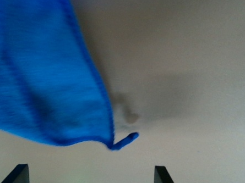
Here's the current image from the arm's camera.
Given the wrist camera frame, should the end effector be moved up or down to point directly at the towel at pixel (13, 59)? -> To line up on the towel at pixel (13, 59), the camera view shows the gripper should go up.
Left or right: which way must the jaws travel to line up with the towel at pixel (13, 59)? -> The towel at pixel (13, 59) lies to the gripper's left.
